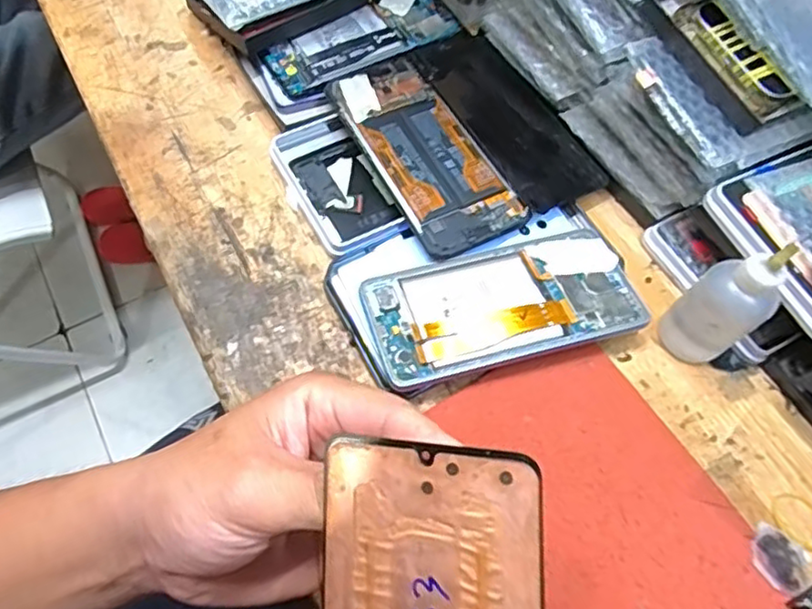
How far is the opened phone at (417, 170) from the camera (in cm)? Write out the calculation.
Opposite edges: (371, 68), (486, 241)
True size parallel to the image plane ≈ 14.2 cm
Size in pixels = sqrt((486 - 371)^2 + (241 - 68)^2) = 208 px
Focal length ≈ 630 px
Depth = focal length * true size / size in pixels = 630 * 14.2 / 208 = 43.0 cm
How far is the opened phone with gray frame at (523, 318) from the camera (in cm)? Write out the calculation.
Opposite edges: (373, 339), (624, 271)
True size parallel to the image plane ≈ 15.2 cm
Size in pixels = sqrt((624 - 373)^2 + (339 - 271)^2) = 260 px
Depth = focal length * true size / size in pixels = 630 * 15.2 / 260 = 36.8 cm
